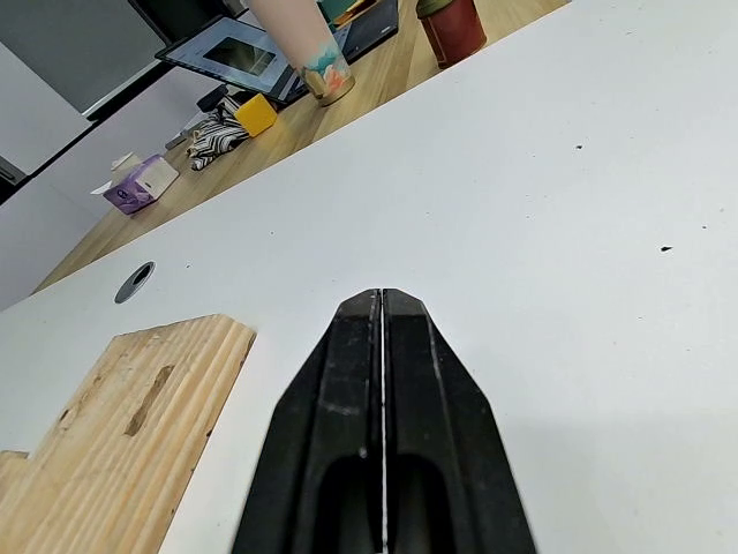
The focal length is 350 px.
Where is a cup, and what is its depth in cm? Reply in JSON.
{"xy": [295, 25], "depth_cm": 45.6}
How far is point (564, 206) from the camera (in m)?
0.167
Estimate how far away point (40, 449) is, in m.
0.227
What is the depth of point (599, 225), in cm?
15.1
